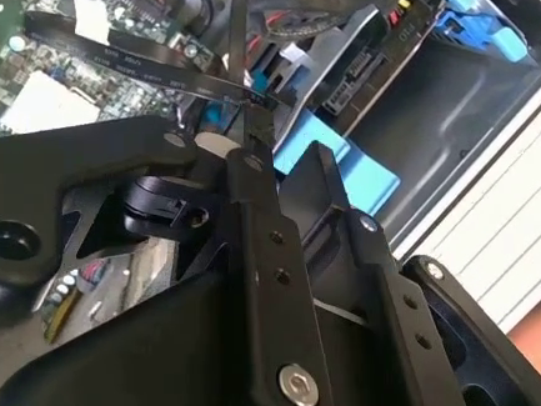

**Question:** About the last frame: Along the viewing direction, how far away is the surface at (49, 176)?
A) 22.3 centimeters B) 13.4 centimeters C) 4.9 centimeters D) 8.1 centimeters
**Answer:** D

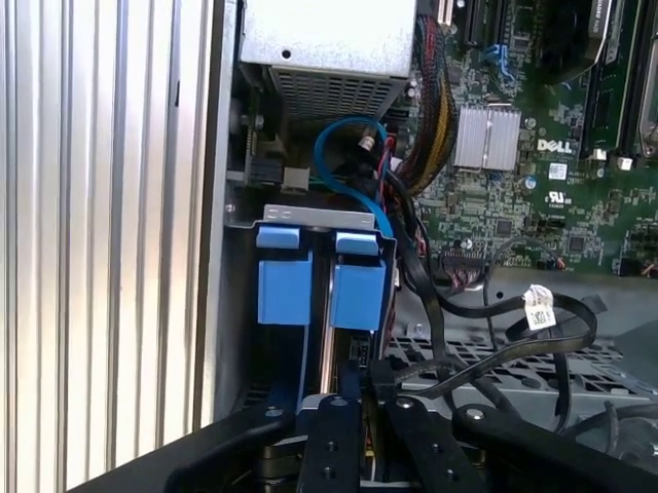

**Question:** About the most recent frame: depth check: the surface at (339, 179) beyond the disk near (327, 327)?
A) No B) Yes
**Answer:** B

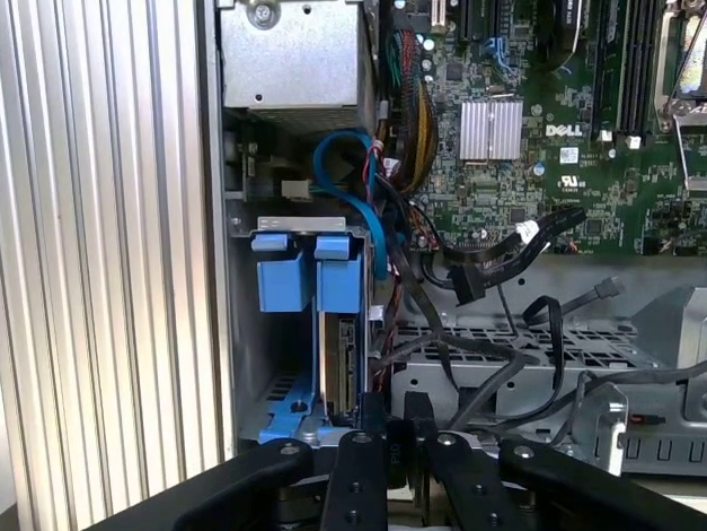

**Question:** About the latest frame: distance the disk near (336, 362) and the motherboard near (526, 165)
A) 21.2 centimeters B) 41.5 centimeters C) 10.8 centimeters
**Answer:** A

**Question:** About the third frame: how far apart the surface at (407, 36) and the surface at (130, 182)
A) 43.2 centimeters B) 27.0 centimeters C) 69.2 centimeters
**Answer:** B

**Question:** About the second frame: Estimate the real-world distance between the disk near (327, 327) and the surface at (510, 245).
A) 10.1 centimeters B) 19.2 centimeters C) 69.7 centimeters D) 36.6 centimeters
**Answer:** B

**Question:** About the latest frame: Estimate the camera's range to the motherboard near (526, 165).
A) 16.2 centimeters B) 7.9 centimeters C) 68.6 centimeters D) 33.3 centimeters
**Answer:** D

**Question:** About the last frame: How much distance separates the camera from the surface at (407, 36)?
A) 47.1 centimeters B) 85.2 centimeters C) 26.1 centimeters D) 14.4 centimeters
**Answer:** C

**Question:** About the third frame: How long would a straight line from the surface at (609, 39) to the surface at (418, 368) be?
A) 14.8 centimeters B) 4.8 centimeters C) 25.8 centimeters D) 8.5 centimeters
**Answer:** C

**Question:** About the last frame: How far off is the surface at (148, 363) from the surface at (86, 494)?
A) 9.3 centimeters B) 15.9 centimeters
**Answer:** B

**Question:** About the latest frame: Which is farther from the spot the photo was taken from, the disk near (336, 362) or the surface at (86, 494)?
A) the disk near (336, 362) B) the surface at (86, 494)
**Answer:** B

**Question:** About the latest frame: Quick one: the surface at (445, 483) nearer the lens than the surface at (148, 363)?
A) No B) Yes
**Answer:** B

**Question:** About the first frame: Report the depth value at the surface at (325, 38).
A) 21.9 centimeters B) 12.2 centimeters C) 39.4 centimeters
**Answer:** A

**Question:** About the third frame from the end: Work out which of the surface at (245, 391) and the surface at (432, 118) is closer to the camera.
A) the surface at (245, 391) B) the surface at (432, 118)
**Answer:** A

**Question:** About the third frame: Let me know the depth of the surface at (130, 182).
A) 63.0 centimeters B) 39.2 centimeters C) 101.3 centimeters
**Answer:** B

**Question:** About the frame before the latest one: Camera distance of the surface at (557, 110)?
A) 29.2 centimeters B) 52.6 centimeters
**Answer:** A

